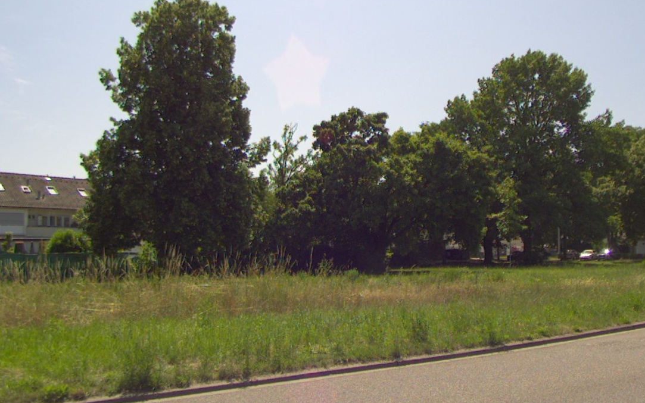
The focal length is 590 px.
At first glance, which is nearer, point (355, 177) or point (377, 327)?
point (377, 327)

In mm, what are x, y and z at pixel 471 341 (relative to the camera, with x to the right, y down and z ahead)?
(2128, 1916, 8247)

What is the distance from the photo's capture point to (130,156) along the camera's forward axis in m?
29.2

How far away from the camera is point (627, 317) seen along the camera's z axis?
11116mm

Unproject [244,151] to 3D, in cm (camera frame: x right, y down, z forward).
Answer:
(-432, -264, 3255)

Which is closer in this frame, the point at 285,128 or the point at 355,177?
the point at 355,177

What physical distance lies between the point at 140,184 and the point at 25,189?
41.1m

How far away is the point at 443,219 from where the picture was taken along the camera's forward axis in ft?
130

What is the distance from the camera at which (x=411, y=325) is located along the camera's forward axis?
833 cm

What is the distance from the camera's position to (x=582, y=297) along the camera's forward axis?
12602 mm

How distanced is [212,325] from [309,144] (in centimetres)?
3455

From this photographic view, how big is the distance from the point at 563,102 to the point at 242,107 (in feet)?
122

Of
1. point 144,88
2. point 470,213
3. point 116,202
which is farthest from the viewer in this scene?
point 470,213

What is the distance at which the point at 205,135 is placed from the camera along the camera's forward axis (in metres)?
28.6

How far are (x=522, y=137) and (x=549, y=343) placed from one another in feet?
160

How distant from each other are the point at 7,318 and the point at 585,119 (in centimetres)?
5822

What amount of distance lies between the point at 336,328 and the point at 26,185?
63155 mm

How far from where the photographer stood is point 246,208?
31.4m

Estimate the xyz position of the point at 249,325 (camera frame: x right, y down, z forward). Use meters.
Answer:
(-1.01, 1.66, 8.10)

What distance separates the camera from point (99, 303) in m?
9.93

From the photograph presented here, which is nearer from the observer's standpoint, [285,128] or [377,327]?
[377,327]

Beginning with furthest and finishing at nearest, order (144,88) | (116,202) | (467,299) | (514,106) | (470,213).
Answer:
(514,106) > (470,213) > (144,88) > (116,202) > (467,299)

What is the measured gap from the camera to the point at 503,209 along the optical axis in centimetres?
4977
